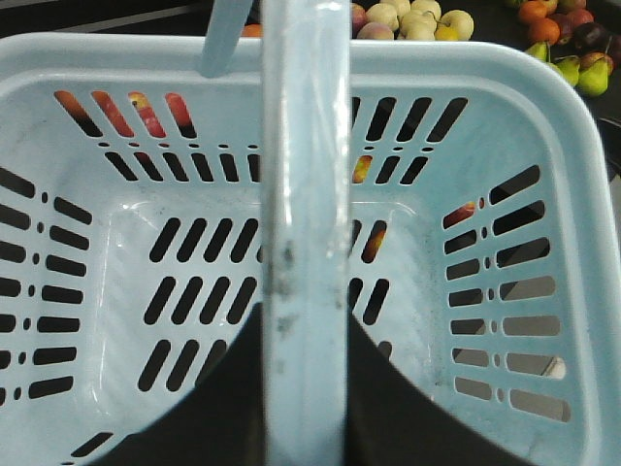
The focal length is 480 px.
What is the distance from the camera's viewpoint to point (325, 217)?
0.255 feet

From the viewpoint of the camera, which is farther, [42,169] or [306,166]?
[42,169]

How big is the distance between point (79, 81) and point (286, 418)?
0.657 feet

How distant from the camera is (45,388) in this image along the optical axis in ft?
0.921

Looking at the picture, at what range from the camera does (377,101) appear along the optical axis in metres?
0.232

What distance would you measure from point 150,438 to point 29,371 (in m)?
0.242

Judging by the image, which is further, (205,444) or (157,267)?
(157,267)

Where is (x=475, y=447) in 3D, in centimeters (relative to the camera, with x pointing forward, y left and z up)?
(6.1, -2.2, -2.9)

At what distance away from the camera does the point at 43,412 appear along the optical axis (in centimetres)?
26.8

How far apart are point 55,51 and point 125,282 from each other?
0.548 ft

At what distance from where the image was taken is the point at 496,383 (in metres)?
0.251

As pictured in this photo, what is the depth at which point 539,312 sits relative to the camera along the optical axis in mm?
222

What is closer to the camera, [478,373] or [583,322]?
[583,322]

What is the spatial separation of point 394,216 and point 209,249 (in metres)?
0.133

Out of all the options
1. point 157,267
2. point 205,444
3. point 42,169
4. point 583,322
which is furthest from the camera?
point 157,267

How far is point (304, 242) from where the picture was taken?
3.03 inches

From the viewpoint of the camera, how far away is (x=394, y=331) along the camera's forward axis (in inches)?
12.67

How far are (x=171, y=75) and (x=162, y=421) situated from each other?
0.176m

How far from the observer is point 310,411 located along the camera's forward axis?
0.219ft

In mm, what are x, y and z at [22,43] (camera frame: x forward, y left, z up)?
(202, 115, 71)

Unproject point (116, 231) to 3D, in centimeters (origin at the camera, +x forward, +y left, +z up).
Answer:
(33.6, 12.6, -1.2)

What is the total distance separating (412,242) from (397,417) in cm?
27.9

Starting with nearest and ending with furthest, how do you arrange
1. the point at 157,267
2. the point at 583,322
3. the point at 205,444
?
the point at 205,444
the point at 583,322
the point at 157,267
